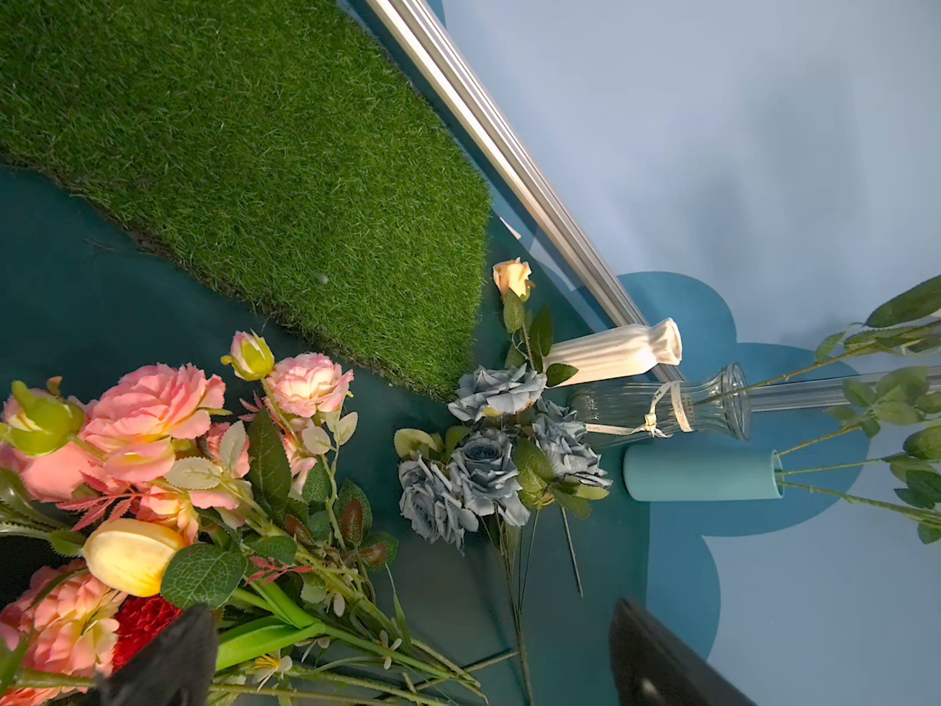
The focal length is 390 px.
my fingertips and the pink flowers at (147, 416), less than 20 cm apart? Yes or no? -> yes
